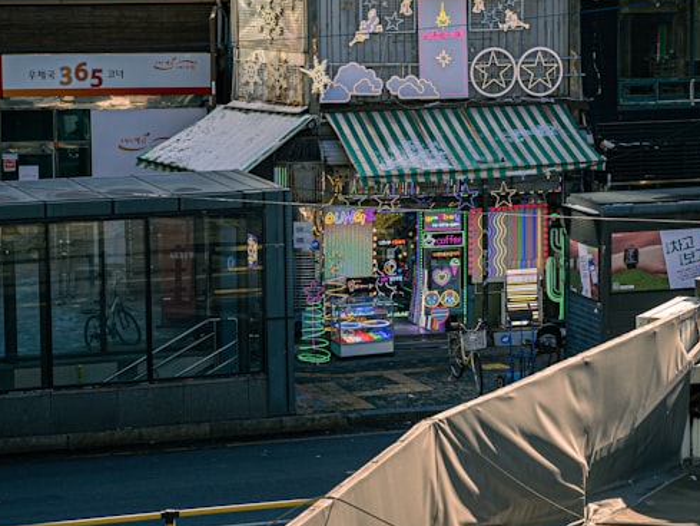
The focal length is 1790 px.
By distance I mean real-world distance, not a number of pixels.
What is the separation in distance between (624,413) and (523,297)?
20.6 m

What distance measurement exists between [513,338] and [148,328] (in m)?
8.03

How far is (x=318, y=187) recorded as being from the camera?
30.9 metres

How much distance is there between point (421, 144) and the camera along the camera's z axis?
30702 millimetres

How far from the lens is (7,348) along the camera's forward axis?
80.0ft

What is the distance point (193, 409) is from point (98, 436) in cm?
143

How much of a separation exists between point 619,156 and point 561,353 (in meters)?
5.02

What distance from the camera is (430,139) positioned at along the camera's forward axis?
30.8 meters

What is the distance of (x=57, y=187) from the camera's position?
25.3 meters

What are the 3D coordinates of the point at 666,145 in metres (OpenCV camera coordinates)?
(5.79, -2.15, 32.48)

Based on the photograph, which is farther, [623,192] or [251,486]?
[623,192]

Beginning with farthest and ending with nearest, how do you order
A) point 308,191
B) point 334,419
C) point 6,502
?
point 308,191, point 334,419, point 6,502

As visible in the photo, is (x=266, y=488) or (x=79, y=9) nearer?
(x=266, y=488)

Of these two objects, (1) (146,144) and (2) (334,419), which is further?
(1) (146,144)

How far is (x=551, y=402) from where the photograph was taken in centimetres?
1006

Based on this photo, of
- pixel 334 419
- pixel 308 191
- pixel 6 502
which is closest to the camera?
pixel 6 502

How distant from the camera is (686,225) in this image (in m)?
27.1

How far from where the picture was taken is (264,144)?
30.6 metres

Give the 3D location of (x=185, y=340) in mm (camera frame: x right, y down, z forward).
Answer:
(-2326, 1094, 25520)

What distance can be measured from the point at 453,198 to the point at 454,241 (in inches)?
29.6

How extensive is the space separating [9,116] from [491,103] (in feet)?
32.2

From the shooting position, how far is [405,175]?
98.7 feet

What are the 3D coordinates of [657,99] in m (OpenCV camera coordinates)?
(5.66, -3.00, 32.63)
